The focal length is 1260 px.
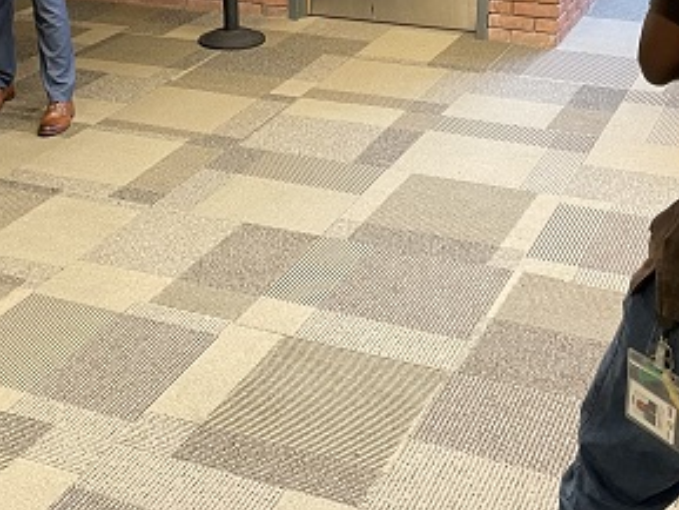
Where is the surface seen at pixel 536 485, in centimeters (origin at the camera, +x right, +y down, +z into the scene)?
(40, 46, 263)

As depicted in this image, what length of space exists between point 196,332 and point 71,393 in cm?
38

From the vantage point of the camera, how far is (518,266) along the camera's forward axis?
351 cm

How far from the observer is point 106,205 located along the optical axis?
152 inches

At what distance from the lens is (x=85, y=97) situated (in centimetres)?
480

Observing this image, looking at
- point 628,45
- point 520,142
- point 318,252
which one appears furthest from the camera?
point 628,45

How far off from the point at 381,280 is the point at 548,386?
0.64m

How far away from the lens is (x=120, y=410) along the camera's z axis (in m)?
2.86

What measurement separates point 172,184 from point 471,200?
0.95 metres

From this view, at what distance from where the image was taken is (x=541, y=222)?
12.4 ft

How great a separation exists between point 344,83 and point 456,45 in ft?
2.30

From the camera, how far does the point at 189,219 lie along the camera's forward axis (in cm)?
377

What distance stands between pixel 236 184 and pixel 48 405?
4.31 ft

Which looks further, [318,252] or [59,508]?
[318,252]

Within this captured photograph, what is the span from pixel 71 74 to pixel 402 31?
5.59 ft

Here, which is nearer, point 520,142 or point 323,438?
point 323,438

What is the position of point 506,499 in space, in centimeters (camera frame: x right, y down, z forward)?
(33, 48, 259)

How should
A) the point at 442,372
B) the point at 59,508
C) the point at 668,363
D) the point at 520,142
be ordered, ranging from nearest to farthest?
the point at 668,363, the point at 59,508, the point at 442,372, the point at 520,142

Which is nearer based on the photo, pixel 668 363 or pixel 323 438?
pixel 668 363

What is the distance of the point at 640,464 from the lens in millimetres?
1671

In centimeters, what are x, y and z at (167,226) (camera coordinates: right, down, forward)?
(-51, -9, 372)

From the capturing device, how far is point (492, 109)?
4672 millimetres

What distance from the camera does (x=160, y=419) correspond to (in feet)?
9.27
